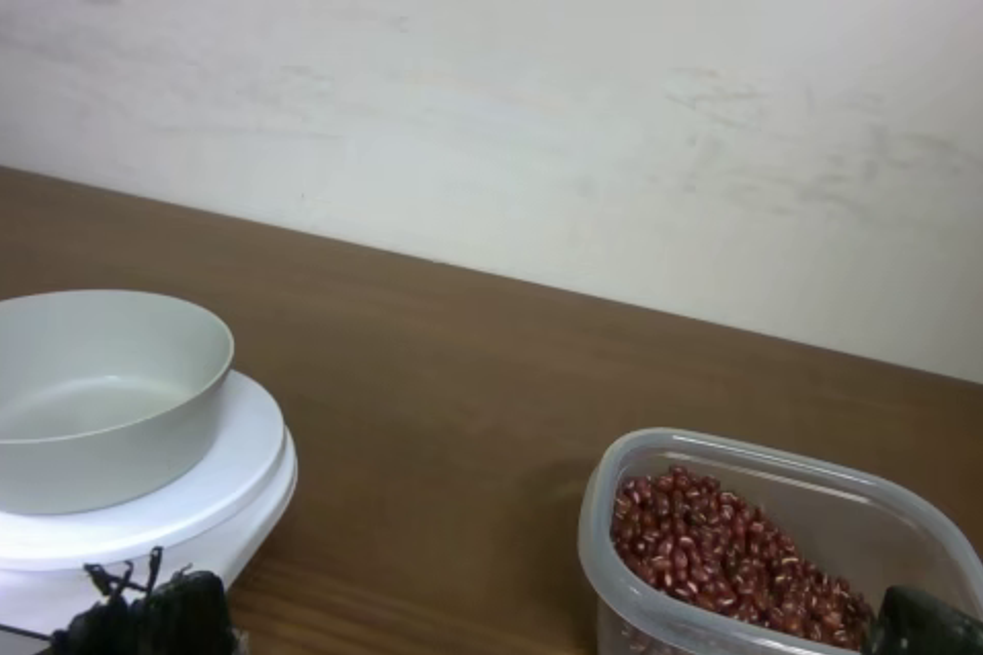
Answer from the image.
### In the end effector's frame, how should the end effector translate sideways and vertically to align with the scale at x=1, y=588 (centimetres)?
The gripper should go 20.7 cm to the left and 10.4 cm down.

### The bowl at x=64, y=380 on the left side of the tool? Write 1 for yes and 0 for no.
1

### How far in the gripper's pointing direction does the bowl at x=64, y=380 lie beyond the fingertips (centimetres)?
21.2 cm ahead.

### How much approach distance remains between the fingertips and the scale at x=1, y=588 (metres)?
0.115 m.

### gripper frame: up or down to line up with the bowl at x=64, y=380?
To aim directly at the bowl at x=64, y=380, the end effector must shift, in its own frame, down.

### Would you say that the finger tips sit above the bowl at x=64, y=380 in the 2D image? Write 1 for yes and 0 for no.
0.

